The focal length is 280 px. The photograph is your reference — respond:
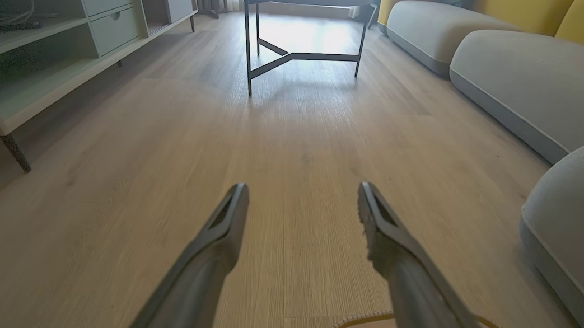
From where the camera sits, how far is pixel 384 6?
8.170ft

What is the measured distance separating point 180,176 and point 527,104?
132.2cm

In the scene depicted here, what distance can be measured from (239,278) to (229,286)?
0.081ft

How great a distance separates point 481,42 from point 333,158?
1039 mm

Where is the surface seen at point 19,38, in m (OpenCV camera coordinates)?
(-0.807, -0.372, 0.816)

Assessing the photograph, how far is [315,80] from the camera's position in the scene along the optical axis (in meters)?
1.557

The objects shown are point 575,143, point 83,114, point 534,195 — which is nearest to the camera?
point 534,195

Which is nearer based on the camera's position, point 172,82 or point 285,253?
point 285,253

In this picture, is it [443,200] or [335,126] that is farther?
[335,126]

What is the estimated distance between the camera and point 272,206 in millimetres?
786

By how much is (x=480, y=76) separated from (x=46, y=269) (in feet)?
5.729

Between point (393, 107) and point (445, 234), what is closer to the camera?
point (445, 234)

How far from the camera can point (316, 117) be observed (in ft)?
3.962

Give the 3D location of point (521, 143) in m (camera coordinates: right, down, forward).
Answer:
(0.988, -0.087, 1.096)

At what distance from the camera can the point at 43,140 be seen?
1020mm

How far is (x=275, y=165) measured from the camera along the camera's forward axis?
0.933 meters

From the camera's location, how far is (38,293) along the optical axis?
1.917ft

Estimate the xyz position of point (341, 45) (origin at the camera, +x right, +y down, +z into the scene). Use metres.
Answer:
(0.392, -0.959, 2.156)

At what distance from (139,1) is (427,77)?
166.5 cm

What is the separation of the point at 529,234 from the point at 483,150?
561mm

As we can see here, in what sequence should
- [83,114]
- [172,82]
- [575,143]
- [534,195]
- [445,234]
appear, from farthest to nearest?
[172,82]
[83,114]
[575,143]
[445,234]
[534,195]

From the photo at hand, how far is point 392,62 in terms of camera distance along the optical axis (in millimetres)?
1877

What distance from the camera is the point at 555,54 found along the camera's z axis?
98.5cm
